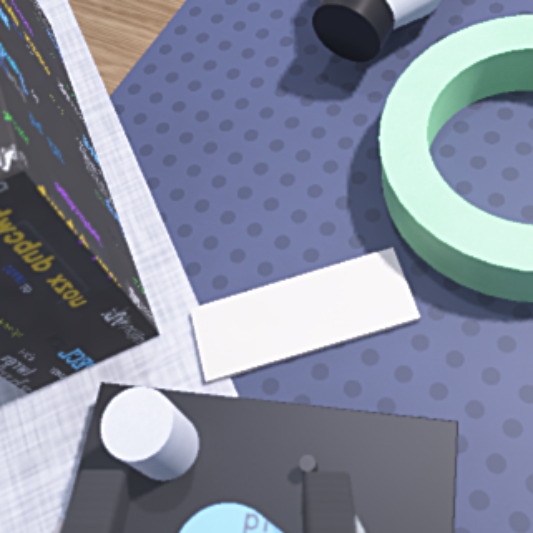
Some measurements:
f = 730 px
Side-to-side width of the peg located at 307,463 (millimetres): 5 millimetres
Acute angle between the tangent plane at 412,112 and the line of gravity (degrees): 90°
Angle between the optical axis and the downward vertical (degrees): 28°
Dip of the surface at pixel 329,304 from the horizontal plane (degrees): 0°
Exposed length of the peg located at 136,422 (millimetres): 29 millimetres
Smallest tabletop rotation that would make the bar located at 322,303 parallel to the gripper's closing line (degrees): 14°
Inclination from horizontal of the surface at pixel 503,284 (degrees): 90°
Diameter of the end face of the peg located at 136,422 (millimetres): 21 millimetres
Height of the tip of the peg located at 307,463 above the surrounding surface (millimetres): 7 millimetres
